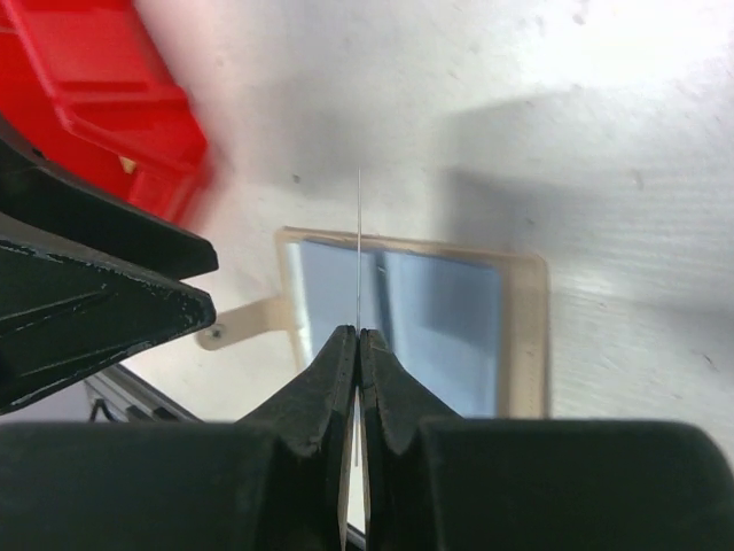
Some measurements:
Distance from the end of the fingers to the red tray located at (78, 83), please. Answer in centimetres. Answer in JSON.
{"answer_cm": 22.8}
